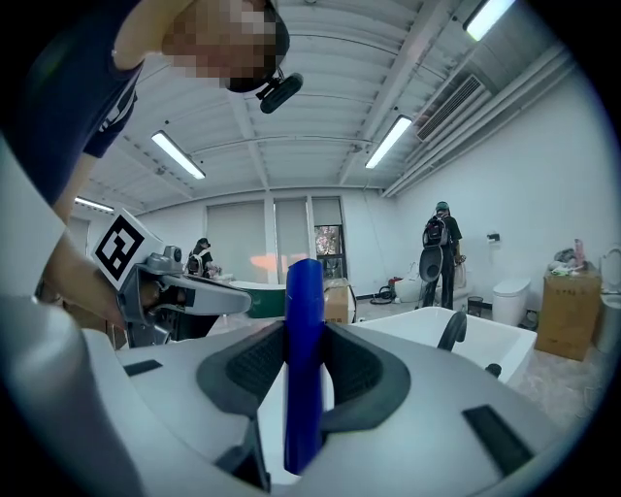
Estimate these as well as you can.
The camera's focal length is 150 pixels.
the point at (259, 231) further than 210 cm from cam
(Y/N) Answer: Y
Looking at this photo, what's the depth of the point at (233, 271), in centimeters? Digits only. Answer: 310
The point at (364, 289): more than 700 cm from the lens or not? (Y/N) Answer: N
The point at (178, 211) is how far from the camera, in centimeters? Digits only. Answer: 300
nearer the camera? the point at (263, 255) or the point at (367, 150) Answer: point at (367, 150)
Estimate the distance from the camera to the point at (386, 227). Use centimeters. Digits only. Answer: 331
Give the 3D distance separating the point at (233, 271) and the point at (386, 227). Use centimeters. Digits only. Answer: 376
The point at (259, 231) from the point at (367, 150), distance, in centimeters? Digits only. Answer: 272
